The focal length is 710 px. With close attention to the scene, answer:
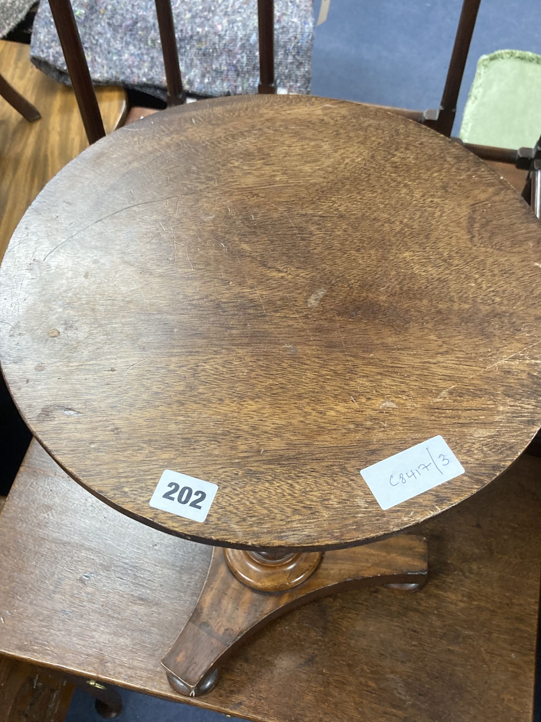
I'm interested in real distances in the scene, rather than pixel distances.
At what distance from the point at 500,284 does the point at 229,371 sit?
0.92 ft

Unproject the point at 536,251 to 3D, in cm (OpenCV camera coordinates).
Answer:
(27, -11, 72)

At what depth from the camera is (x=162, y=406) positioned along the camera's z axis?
0.65 metres

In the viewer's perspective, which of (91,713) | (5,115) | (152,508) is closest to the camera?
(152,508)

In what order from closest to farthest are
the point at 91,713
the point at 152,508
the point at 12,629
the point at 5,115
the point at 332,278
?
the point at 152,508 < the point at 332,278 < the point at 12,629 < the point at 91,713 < the point at 5,115

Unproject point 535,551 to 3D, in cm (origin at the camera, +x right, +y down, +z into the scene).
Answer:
(38, 27, 101)

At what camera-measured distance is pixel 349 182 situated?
2.58ft

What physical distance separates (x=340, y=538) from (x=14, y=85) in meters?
1.34

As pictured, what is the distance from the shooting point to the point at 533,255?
0.72 meters

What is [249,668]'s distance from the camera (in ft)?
3.07

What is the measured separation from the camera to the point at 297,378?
657 millimetres

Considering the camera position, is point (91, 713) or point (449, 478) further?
point (91, 713)

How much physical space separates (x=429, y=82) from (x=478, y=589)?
5.13ft

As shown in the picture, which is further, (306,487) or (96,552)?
(96,552)

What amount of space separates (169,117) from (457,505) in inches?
21.7

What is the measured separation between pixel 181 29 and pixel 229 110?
683 millimetres

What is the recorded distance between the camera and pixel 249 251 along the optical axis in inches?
29.2

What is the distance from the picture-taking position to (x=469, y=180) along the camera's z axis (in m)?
0.78

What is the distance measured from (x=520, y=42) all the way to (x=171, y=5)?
4.25 ft

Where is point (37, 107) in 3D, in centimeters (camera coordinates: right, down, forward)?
(-49, -53, 149)

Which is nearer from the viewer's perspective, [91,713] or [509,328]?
[509,328]

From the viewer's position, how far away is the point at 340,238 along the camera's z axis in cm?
75

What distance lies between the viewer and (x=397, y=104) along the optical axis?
6.70 feet
